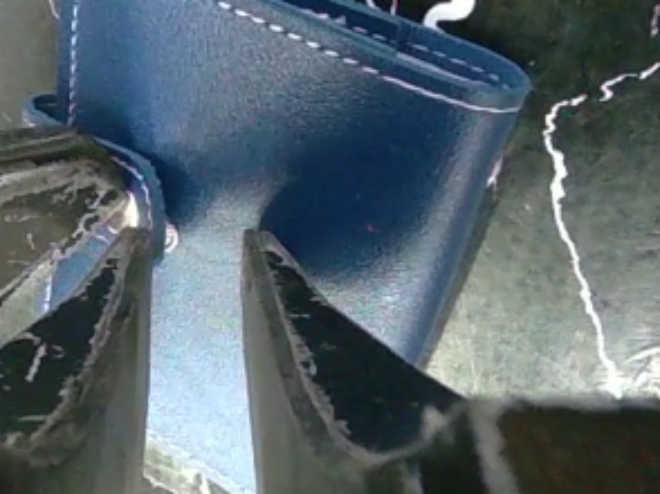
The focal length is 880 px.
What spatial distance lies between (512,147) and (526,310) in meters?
0.030

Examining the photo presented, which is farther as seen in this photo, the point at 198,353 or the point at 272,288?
the point at 198,353

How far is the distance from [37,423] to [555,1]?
8.8cm

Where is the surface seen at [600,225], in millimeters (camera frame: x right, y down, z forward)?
(40, -4, 138)

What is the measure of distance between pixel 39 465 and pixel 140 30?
91mm

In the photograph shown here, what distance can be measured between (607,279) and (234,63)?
66 millimetres

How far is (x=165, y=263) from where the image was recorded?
16.4 centimetres

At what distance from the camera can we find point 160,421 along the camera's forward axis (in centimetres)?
18.8

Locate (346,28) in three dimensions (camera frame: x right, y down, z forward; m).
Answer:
(0.002, -0.032, 0.126)

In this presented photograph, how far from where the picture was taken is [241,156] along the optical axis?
0.141m

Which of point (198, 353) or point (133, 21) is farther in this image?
point (198, 353)

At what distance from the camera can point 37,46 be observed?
0.169 meters

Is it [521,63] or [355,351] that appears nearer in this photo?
[355,351]

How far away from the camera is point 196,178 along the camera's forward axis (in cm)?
14.9

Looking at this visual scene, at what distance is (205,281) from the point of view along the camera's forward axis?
161 millimetres

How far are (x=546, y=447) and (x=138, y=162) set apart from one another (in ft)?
0.398

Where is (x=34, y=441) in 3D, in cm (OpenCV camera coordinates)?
(-2.2, 1.5, 6.6)

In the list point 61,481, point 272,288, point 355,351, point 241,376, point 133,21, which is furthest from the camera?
point 241,376

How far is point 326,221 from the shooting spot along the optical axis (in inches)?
5.51

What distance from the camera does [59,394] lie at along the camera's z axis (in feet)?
0.268

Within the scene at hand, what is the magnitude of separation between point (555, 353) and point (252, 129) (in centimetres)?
6.3

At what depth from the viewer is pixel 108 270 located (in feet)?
0.402

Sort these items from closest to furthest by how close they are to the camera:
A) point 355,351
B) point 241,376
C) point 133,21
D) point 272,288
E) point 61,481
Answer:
1. point 61,481
2. point 355,351
3. point 272,288
4. point 133,21
5. point 241,376
